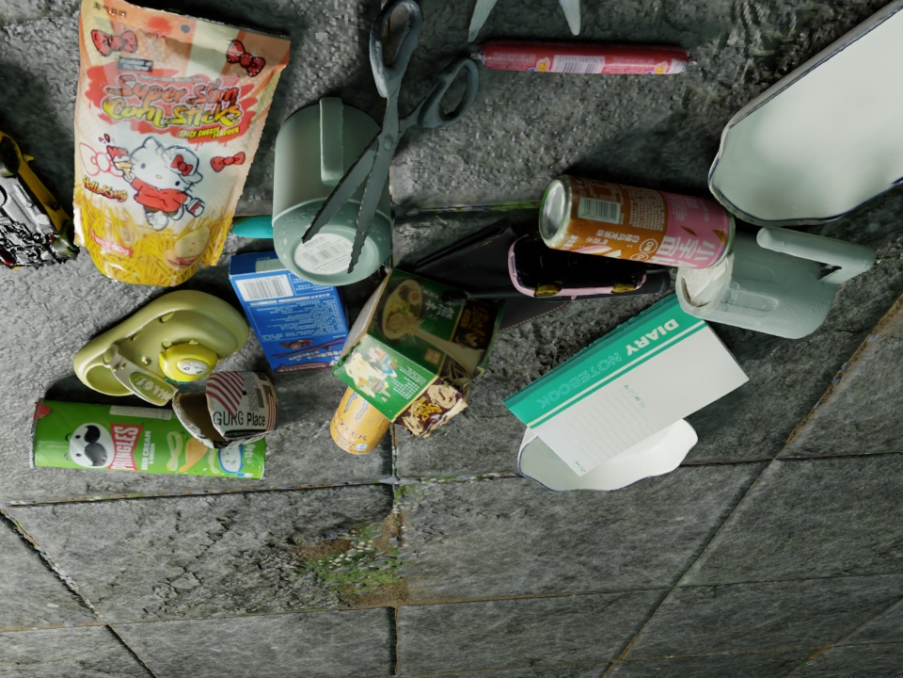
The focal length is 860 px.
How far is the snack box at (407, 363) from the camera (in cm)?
76.2
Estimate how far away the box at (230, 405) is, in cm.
81.5
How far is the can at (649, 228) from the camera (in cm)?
68.8
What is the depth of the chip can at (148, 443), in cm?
90.6
